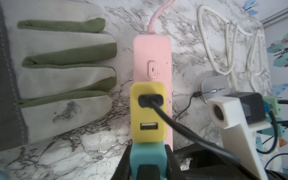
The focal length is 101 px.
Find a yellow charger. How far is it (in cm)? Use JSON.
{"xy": [148, 112], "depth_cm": 6.9}
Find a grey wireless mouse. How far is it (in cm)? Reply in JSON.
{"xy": [215, 88], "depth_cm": 22.0}
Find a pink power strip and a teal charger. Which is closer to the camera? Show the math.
Pink power strip: pixel (152, 54), depth: about 11.0 cm
Teal charger: pixel (148, 153), depth: about 6.7 cm
Comparison: 6.7 < 11.0
Answer: teal charger
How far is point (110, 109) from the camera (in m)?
0.137
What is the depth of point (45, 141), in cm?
10.5
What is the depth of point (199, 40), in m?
0.240
